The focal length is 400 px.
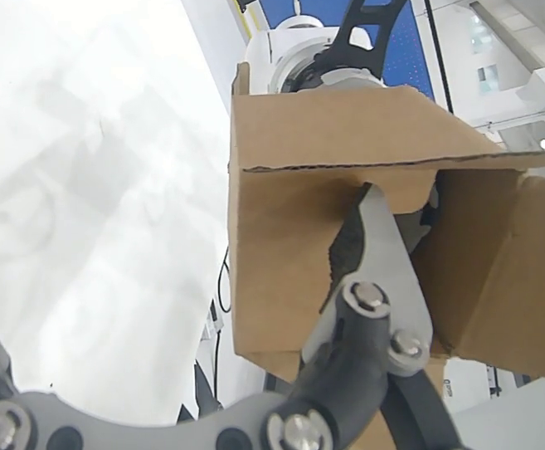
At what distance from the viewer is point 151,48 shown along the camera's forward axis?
0.491 meters

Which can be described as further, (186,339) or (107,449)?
(186,339)

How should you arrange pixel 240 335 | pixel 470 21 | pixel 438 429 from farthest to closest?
pixel 470 21
pixel 240 335
pixel 438 429

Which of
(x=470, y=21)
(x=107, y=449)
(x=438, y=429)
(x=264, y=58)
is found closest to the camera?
(x=107, y=449)

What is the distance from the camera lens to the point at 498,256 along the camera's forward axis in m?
0.144

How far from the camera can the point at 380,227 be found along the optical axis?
0.384 ft

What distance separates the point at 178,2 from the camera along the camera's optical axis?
588 mm

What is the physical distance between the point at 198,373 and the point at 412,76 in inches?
109.79

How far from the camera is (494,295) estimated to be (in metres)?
0.150

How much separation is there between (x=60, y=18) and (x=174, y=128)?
22.5 centimetres

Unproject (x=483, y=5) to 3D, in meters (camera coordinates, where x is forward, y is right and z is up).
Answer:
(5.805, 2.847, 2.955)

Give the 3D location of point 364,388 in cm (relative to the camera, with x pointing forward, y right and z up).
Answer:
(7.9, 1.5, -2.8)

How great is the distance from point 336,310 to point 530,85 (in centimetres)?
642.4

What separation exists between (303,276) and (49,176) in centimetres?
25.8

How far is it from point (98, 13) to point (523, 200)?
0.427m

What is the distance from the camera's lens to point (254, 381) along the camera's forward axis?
6.896 ft

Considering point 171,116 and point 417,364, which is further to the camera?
point 171,116

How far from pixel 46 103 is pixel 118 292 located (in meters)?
0.196

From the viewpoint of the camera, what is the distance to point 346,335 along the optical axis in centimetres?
8.7

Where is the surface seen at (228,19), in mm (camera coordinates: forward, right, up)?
(2655, -269, 1429)

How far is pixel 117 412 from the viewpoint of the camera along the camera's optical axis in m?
0.363

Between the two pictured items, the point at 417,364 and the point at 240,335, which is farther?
the point at 240,335

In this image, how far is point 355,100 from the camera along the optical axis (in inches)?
6.62
